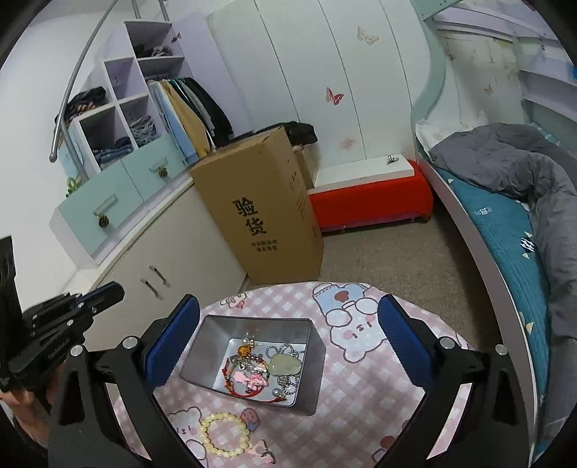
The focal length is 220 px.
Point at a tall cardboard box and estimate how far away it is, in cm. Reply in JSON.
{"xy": [260, 209], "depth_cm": 105.0}
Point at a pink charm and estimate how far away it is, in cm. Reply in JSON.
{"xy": [253, 379], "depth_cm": 23.2}
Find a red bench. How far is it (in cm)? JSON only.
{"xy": [371, 202], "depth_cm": 127.0}
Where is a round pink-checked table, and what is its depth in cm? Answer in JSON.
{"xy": [375, 382], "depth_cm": 18.5}
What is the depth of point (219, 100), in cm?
128.9
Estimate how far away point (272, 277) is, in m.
1.337
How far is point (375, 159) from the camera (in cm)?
139.2
